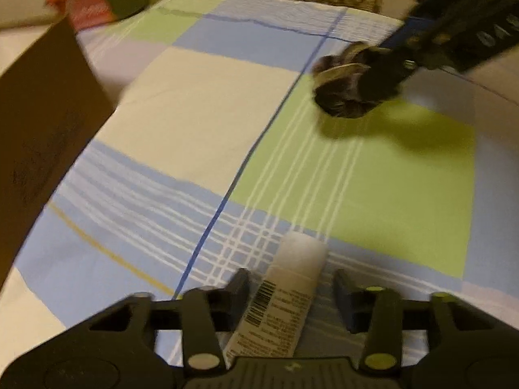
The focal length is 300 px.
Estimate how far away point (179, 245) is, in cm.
19.1
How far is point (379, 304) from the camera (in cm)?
8.9
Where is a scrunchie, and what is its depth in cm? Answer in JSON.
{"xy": [348, 86], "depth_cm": 16.3}
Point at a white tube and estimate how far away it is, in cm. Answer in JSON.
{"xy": [289, 296], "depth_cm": 16.8}
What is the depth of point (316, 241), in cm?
18.8
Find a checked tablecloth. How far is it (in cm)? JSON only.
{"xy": [380, 195], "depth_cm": 20.7}
